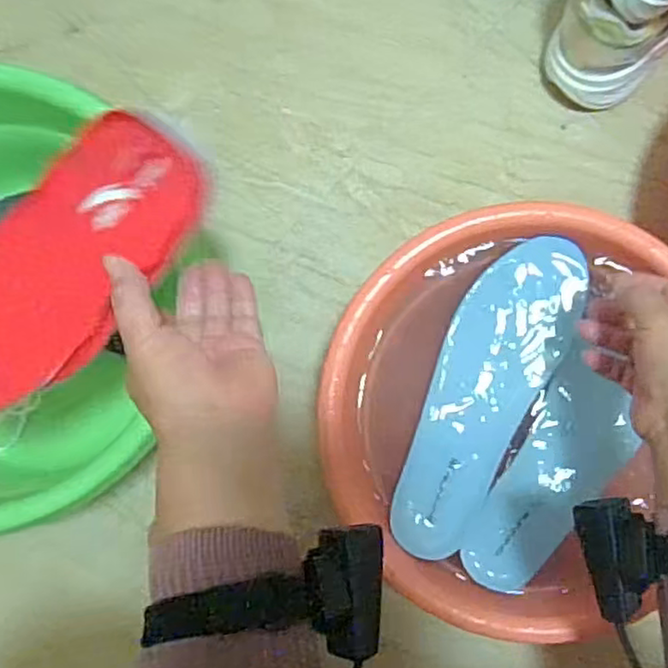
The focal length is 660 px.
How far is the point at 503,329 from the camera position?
0.546m

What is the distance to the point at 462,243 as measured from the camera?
54.7 centimetres

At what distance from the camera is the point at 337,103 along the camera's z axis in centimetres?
70.8

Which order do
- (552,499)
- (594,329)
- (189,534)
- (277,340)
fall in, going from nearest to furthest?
(189,534)
(594,329)
(552,499)
(277,340)

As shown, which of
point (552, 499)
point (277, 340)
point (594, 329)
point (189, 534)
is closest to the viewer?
point (189, 534)

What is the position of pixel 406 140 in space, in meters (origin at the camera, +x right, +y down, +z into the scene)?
(0.080, -0.194, 0.693)

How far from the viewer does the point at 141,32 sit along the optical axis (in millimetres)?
763

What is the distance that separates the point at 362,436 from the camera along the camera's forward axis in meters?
0.549

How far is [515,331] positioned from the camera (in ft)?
1.783

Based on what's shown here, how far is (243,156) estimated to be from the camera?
27.95 inches

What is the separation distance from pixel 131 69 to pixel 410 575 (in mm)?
565

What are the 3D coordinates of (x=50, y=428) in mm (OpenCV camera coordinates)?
(-264, 98, 718)

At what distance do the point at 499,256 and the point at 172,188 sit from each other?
0.822 feet

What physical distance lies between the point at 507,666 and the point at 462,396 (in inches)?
10.92

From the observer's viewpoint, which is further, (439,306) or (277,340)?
(277,340)

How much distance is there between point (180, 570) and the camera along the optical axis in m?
0.350

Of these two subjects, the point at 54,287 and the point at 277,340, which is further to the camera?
the point at 277,340

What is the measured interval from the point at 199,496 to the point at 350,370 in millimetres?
212

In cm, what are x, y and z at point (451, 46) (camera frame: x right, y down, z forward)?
(12.9, -29.5, 70.4)

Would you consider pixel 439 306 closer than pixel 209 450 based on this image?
No

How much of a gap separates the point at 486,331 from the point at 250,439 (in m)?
0.251

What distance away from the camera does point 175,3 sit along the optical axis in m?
0.767

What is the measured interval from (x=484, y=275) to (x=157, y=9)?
464mm
